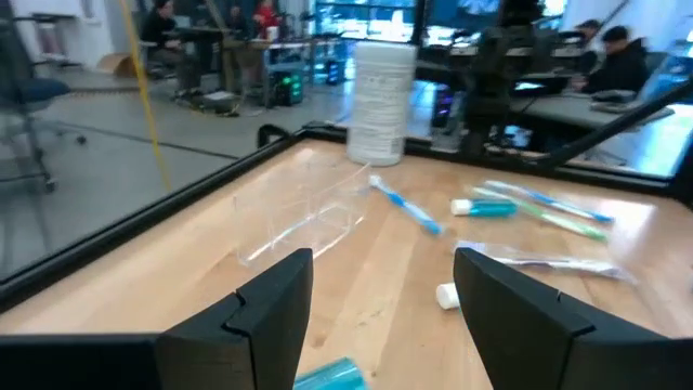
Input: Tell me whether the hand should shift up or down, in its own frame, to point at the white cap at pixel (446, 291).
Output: Down
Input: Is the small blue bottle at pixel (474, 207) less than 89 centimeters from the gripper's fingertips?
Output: Yep
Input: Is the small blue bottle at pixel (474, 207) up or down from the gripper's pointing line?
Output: Down
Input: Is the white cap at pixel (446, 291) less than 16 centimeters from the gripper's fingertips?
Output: Nope
